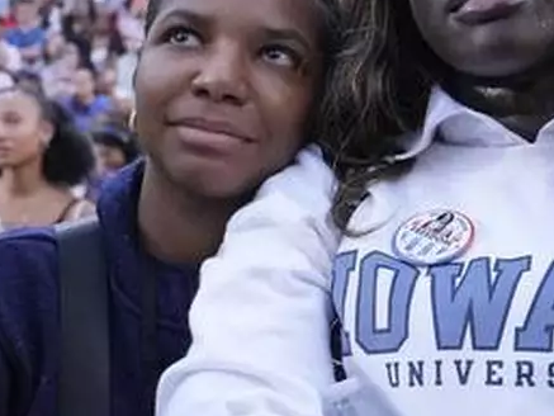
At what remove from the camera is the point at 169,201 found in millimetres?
2217

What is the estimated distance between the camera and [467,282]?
1878 millimetres

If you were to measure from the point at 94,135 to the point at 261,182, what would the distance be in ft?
19.0

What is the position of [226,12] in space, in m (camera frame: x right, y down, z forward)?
(-0.07, -0.25, 2.15)

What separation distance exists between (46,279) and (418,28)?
0.58 meters

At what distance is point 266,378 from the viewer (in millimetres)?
1843

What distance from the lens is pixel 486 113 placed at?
2081 mm

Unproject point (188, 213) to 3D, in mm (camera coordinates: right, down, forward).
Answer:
(-118, 8, 2210)

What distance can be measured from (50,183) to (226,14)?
451 cm

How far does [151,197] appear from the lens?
7.35 ft

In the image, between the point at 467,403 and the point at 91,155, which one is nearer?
the point at 467,403

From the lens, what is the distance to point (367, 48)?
2160 mm

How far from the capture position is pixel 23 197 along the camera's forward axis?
652cm

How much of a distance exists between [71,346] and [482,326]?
559 millimetres

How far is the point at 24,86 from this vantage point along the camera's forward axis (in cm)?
687

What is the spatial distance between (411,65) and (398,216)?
10.9 inches

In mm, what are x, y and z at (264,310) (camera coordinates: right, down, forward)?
(-15, 117, 1910)

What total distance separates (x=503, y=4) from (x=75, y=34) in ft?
24.0

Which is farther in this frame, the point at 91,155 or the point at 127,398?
the point at 91,155

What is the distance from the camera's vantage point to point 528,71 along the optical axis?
206 cm

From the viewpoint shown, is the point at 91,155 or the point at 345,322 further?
the point at 91,155
